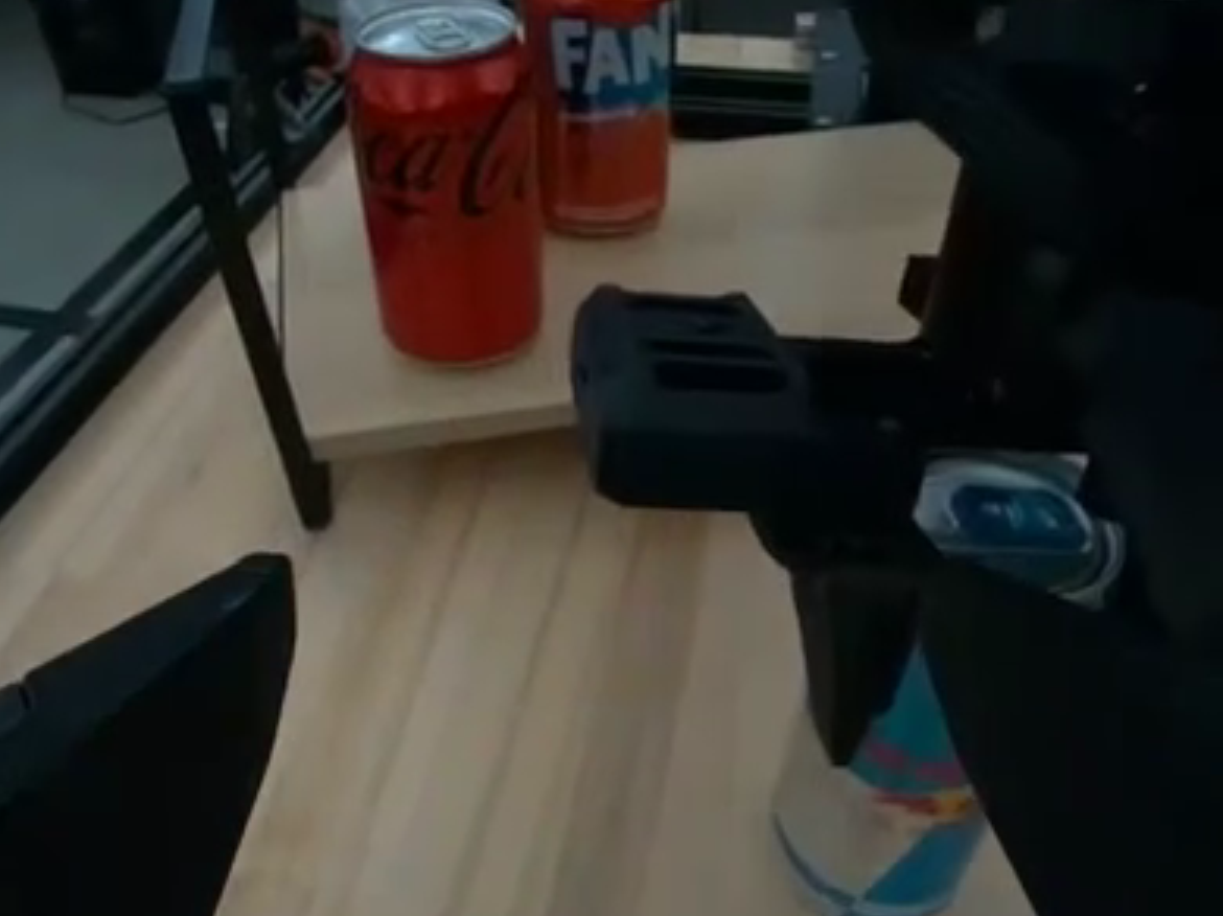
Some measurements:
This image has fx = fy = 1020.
Say whether the blue can at [879, 826] appears up or down from the red cola can at [440, 64] in the image.

down

in this photo, which way does the blue can at [879, 826] have to slide to end up at the red cola can at [440, 64]: right or left?

left

Is the width of the red cola can at [440, 64] shorter than 110 mm? Yes or no?

yes

